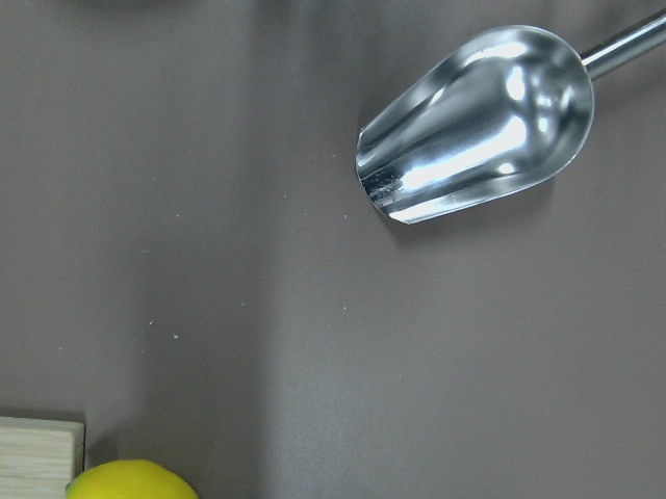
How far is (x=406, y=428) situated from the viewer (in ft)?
1.112

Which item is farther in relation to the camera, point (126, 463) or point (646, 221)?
point (646, 221)

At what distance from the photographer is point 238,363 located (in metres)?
0.336

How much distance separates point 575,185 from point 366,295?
166 mm

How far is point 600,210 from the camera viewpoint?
1.109 ft

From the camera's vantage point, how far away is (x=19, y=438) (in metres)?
0.318

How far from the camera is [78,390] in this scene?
13.19 inches

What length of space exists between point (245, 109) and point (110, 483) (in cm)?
25.4

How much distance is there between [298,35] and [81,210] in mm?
192

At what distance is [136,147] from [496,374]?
29.7 cm

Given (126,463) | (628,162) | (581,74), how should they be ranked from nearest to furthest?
(581,74)
(126,463)
(628,162)

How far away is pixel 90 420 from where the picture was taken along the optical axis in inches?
13.21

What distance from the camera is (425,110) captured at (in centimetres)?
31.2

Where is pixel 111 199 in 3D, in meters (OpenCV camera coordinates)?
(-0.154, -0.034, 0.332)

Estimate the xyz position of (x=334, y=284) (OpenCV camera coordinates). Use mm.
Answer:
(0, 25, 336)

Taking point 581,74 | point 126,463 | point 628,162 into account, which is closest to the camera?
point 581,74

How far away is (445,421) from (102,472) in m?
0.227

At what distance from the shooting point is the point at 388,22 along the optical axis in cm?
33.3

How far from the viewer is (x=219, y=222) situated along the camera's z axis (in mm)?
334

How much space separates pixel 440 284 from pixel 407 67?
0.153 metres

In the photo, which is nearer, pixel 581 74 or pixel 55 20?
pixel 581 74

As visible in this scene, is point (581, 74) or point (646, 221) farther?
point (646, 221)

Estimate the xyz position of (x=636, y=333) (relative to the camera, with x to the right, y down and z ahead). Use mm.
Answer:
(214, 61, 340)
